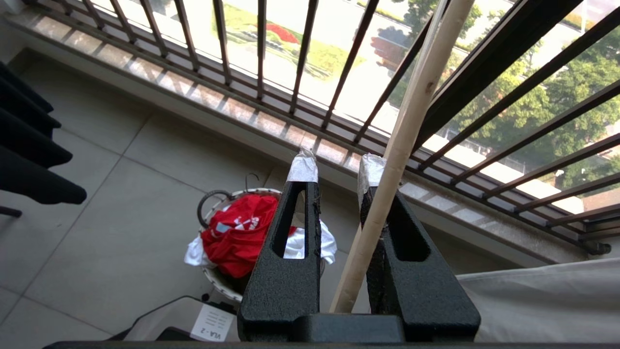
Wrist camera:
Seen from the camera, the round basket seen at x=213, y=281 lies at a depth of 35.5 in.
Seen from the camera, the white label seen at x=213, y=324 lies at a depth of 36.7 in.
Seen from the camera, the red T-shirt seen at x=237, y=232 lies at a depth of 33.9 in.
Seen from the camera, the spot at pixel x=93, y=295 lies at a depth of 44.8 in.
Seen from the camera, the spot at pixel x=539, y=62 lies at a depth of 25.5 in.
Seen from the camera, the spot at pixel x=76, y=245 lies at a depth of 46.6 in.
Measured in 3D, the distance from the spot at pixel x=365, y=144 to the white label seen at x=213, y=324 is 29.9 in.
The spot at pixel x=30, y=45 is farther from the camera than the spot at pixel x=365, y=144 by 7.3 in.
